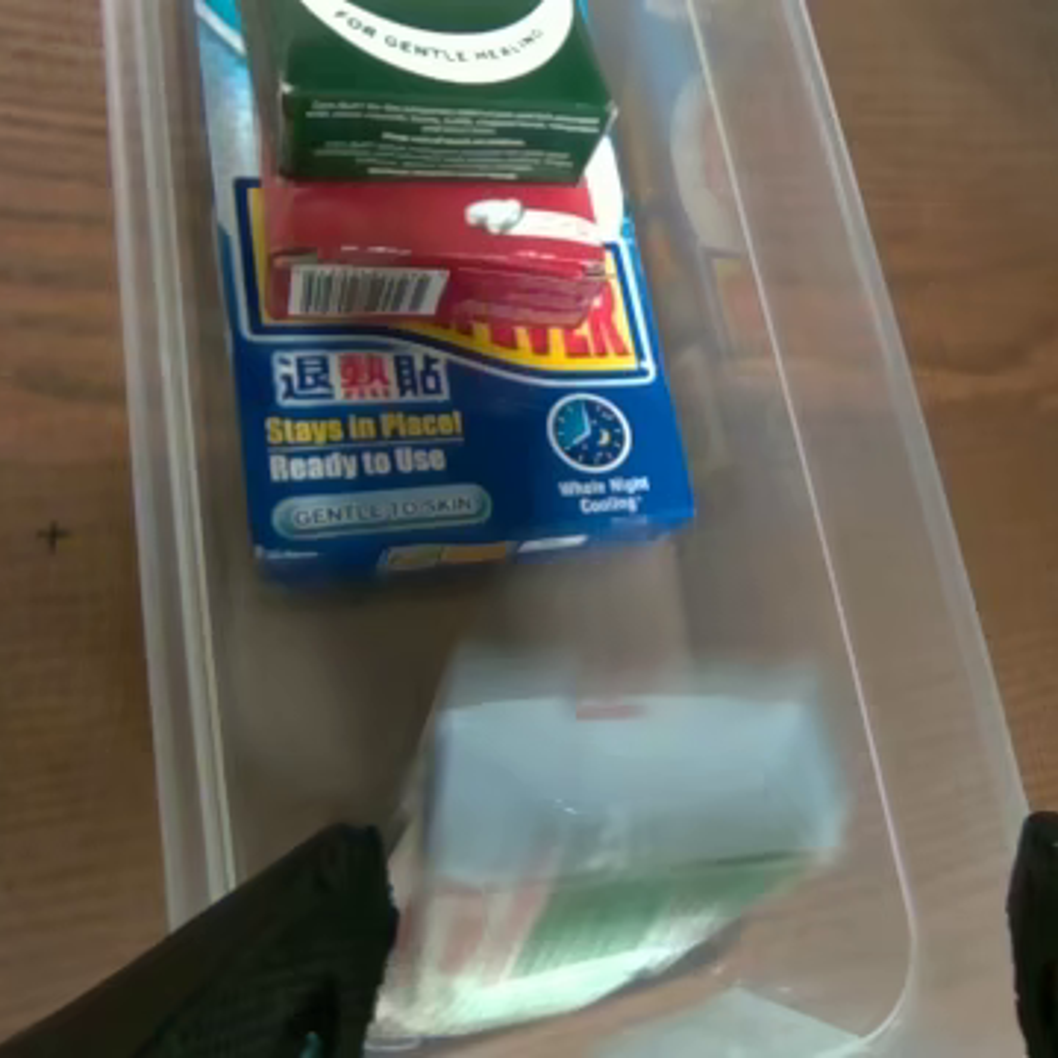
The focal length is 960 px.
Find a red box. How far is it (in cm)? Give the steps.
Pixel: (392, 251)
Edge pixels: (270, 245), (605, 253)
Size in the image = sqrt((605 - 270)**2 + (253 - 245)**2) = 335 px
True size ~ 6.7 cm
Depth = focal length * true size / size in the image = 960 * 6.7 / 335 = 19.2 cm
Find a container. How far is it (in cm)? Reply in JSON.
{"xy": [809, 586], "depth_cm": 28.0}
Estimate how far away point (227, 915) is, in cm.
7.2
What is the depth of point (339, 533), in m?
0.20
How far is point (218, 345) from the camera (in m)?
0.23
